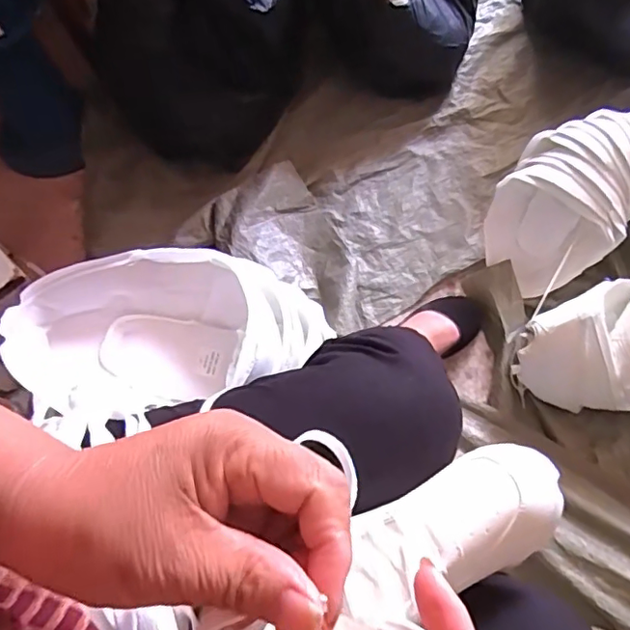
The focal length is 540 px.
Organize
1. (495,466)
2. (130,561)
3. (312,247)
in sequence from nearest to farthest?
(130,561) → (495,466) → (312,247)

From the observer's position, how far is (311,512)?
0.702ft

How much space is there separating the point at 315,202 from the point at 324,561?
818mm

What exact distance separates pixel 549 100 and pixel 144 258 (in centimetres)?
92.3

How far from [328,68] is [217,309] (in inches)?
27.29

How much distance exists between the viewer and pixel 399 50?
986 mm

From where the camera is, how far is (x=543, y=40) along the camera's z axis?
3.536 ft

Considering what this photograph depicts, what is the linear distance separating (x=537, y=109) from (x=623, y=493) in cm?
73.4

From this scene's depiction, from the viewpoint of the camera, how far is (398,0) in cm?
92.0

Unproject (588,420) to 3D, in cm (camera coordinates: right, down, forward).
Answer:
(40.8, 15.5, 79.3)

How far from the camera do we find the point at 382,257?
0.94 m

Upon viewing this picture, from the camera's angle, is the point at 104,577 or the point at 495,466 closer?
the point at 104,577

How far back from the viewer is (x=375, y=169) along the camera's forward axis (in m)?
1.01

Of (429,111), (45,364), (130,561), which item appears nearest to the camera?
(130,561)

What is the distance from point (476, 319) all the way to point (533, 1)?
763 mm

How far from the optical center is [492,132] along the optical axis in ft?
3.44

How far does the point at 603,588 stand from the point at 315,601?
2.190 ft

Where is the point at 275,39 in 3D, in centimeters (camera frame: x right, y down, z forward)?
(-6.5, -45.6, 86.5)

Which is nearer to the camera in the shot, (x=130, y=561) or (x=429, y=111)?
(x=130, y=561)

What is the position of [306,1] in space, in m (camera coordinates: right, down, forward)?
(-0.016, -0.584, 0.965)

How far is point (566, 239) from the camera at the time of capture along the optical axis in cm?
84.0

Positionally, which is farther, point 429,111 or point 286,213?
point 429,111

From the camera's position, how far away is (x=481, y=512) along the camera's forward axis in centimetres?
30.6
